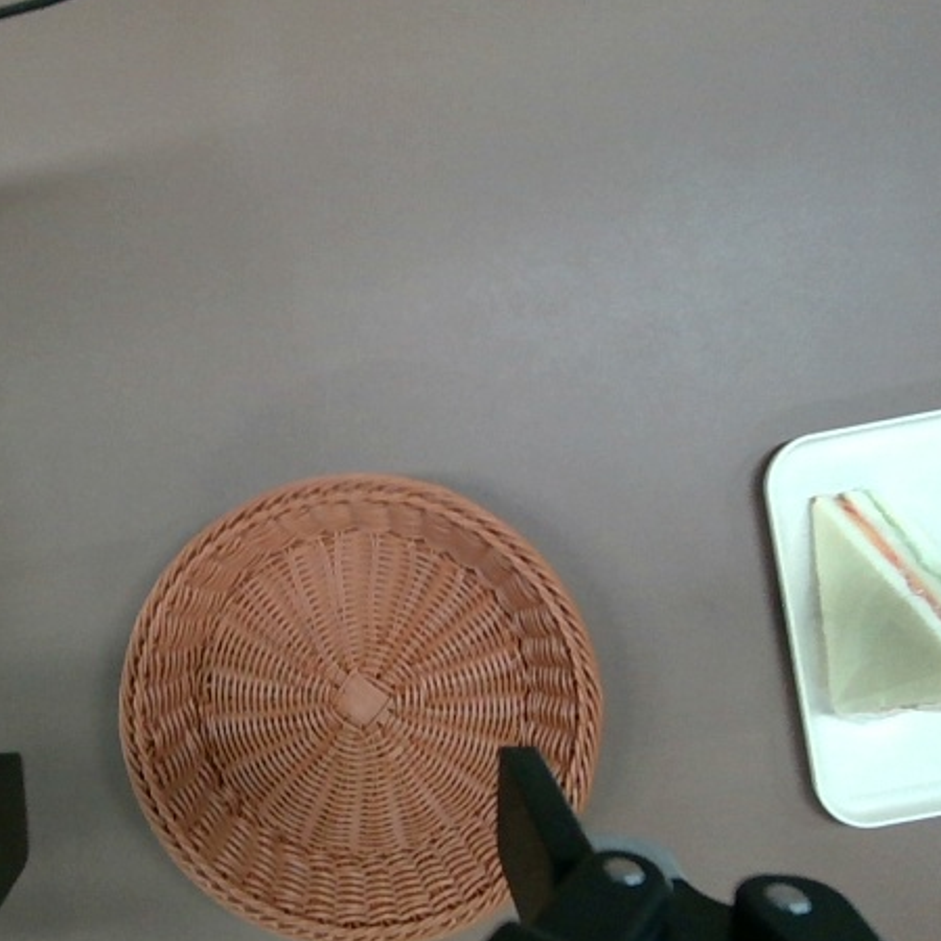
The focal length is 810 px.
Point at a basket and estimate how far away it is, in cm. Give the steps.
Location: (343, 651)
Opposite edges: (210, 894), (503, 524)
Size in the image = √((503 - 210)² + (894 - 524)²) = 472 px
Real size ≈ 29.0 cm
Depth = focal length · real size / size in the image = 810 · 29.0 / 472 = 49.8 cm
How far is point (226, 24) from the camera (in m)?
0.530
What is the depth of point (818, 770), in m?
0.538
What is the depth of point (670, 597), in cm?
54.0
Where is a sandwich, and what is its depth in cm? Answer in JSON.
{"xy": [910, 640], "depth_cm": 47.4}
